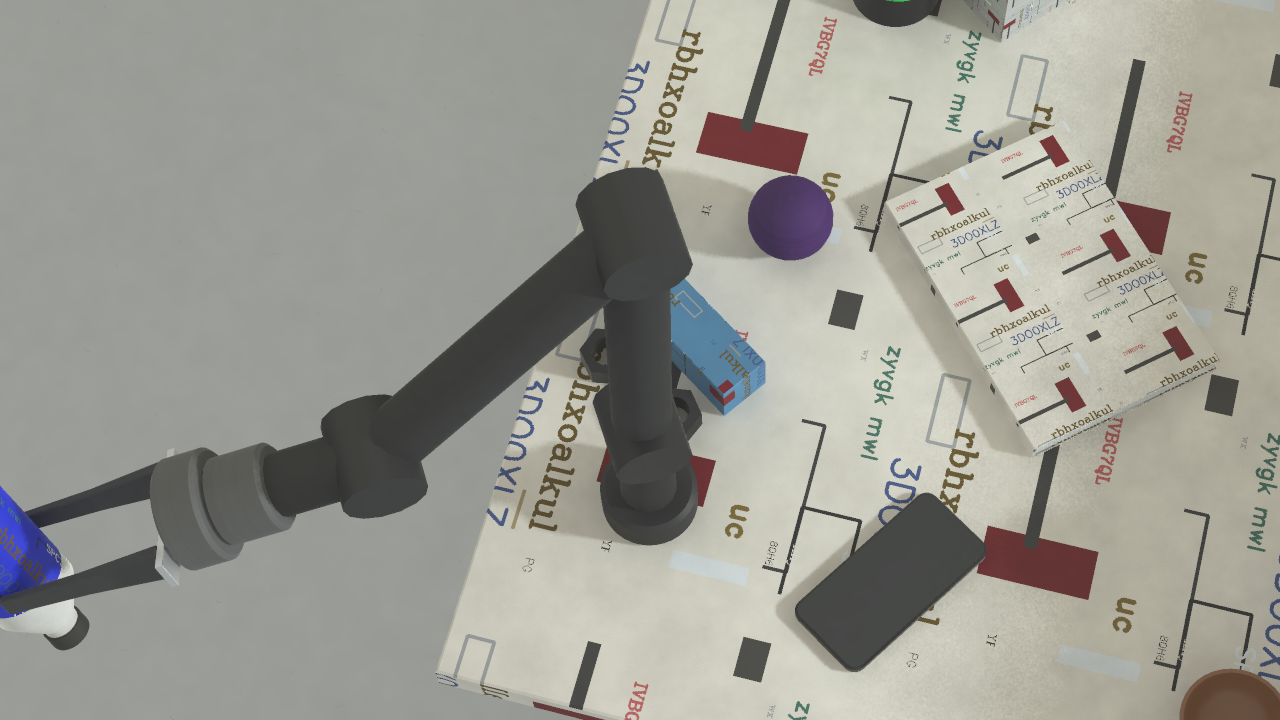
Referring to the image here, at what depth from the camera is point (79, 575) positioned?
1668 millimetres

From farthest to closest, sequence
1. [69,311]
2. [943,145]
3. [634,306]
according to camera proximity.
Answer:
1. [69,311]
2. [943,145]
3. [634,306]

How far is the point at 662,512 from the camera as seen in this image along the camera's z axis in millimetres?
1922

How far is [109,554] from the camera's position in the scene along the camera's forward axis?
2.65 m

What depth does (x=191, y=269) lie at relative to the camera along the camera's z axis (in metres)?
2.79

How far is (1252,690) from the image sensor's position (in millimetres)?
1865

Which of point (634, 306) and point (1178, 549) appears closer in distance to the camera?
point (634, 306)

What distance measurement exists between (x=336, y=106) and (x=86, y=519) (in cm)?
55.6

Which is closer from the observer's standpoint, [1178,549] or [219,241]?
[1178,549]

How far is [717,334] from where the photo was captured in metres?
1.98

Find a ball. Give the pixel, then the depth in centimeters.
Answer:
[790,217], 198.9 centimeters

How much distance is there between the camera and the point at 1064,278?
6.593 feet

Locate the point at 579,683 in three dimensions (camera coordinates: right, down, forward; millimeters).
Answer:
(-46, 246, 1905)

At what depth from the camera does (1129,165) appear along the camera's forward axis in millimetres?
2069

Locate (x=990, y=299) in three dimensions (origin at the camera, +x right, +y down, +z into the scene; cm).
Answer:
(28.0, -4.8, 200.5)

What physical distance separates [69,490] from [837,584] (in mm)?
1081

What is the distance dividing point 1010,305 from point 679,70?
35.3 cm

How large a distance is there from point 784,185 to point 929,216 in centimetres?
12.8

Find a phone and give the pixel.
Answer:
[890,582]
